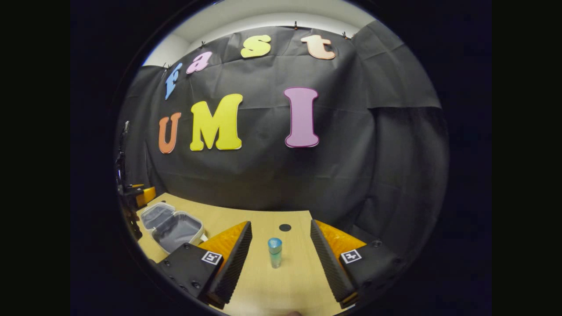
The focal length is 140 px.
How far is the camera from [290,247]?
0.43m

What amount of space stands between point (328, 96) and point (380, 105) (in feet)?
1.09

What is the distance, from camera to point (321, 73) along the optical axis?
601mm

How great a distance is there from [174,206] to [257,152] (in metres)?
0.71

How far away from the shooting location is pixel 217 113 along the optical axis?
65.9cm

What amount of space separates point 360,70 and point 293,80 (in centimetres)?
53.0

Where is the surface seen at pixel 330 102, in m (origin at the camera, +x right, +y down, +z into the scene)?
(0.244, -0.341, 0.627)

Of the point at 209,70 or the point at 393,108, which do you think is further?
the point at 209,70

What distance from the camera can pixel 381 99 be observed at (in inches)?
22.78

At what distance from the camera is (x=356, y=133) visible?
2.227ft

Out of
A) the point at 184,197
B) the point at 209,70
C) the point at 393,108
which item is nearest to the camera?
the point at 393,108

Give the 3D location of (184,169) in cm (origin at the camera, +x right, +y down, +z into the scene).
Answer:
(-65.2, 6.8, 73.8)

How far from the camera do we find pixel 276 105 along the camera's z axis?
2.057 feet

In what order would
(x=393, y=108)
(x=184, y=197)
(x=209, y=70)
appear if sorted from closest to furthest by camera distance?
(x=393, y=108), (x=209, y=70), (x=184, y=197)

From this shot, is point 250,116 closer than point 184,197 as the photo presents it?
Yes

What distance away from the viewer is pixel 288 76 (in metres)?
0.62

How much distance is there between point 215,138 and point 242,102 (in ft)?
0.86

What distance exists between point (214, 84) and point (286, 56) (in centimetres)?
48.3

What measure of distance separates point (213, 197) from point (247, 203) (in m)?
0.22

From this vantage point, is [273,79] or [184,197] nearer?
[273,79]

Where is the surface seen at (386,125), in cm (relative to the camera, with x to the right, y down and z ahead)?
(60.9, -23.1, 62.4)

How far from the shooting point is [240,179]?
69.1cm

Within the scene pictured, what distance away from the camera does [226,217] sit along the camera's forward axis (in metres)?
0.63
